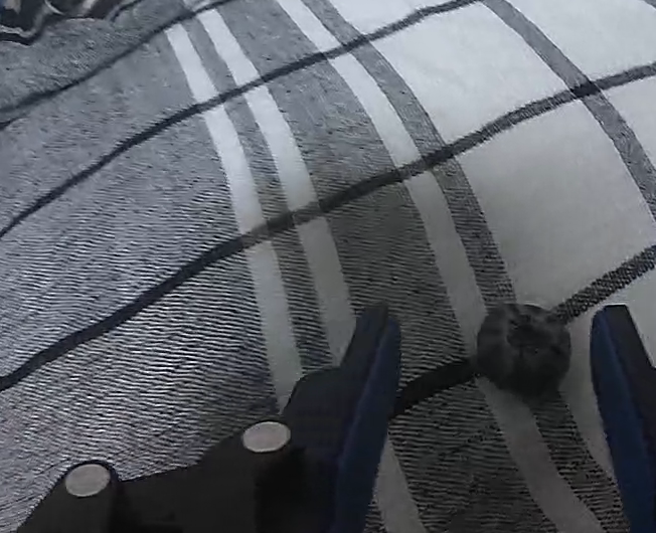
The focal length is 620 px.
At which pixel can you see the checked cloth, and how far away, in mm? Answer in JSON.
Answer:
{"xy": [399, 106], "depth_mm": 193}

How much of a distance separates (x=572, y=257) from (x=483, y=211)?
0.028m

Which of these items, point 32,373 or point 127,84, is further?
point 127,84

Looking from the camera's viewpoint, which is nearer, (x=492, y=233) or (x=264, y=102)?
(x=492, y=233)

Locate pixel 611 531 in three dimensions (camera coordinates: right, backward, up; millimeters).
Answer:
(56, -115, -60)

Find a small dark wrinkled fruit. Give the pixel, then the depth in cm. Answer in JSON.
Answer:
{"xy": [522, 348], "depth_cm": 13.1}

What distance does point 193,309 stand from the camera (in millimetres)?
171

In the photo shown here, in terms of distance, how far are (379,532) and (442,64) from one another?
0.148 metres

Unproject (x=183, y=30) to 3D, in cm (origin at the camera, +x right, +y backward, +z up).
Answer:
(-6.4, -24.2, 9.4)

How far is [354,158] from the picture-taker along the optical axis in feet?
0.610

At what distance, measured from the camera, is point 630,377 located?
0.087 metres

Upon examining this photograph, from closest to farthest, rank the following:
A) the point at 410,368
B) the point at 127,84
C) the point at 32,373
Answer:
the point at 410,368
the point at 32,373
the point at 127,84

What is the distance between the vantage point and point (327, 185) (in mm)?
183

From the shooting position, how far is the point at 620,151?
16.5 cm

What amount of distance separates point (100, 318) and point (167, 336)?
0.025 m

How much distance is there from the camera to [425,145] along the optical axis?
0.598ft

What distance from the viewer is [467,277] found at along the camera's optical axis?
0.515 feet

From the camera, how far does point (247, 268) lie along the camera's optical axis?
174 millimetres

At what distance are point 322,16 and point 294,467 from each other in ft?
0.624
